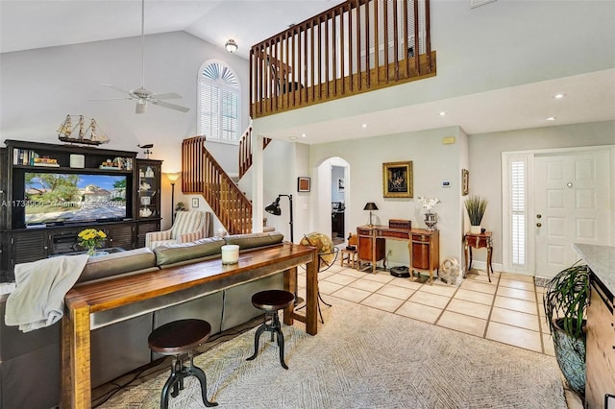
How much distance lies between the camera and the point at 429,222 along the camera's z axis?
4.51 meters

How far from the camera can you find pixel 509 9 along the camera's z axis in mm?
2639

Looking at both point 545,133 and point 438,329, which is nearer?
point 438,329

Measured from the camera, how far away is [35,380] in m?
1.71

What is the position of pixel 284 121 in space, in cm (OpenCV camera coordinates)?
(-36, -133, 439)

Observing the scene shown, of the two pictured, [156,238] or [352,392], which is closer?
[352,392]

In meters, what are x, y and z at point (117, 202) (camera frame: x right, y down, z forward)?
(-3.82, -0.05, 5.55)

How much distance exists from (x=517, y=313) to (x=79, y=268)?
4.30 m

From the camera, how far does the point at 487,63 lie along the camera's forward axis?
276cm

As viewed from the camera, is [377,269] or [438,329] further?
[377,269]

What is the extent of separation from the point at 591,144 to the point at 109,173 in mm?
8217

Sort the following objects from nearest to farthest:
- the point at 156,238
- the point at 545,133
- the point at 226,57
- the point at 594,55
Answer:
the point at 594,55, the point at 545,133, the point at 156,238, the point at 226,57

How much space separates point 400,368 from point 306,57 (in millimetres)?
3995

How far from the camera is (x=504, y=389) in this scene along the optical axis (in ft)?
6.65

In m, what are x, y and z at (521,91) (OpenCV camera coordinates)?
(2.17, -1.15, 2.80)

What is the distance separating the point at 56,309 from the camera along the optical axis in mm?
1442

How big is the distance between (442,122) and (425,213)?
1.49m

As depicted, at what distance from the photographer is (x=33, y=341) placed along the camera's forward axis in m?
1.70

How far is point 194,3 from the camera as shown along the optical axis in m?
5.55

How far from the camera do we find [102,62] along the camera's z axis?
5.59m

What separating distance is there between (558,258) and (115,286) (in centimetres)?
596

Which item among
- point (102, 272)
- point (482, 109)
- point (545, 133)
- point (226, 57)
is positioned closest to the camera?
point (102, 272)

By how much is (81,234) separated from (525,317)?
5729 mm
